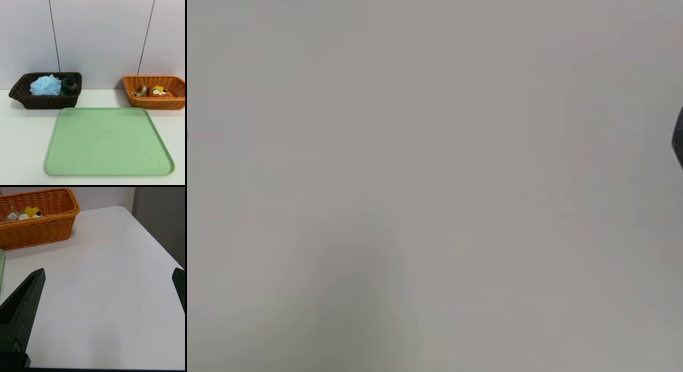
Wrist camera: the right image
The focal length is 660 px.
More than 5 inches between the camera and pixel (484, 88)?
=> Yes.
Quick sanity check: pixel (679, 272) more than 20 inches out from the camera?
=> No.
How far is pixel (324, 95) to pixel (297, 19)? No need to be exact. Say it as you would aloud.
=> Two inches.
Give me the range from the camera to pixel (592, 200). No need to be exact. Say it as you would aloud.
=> Eleven inches.
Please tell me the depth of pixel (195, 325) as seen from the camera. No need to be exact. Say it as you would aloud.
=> Nine inches.
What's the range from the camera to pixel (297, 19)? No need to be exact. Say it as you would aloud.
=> Twelve inches.
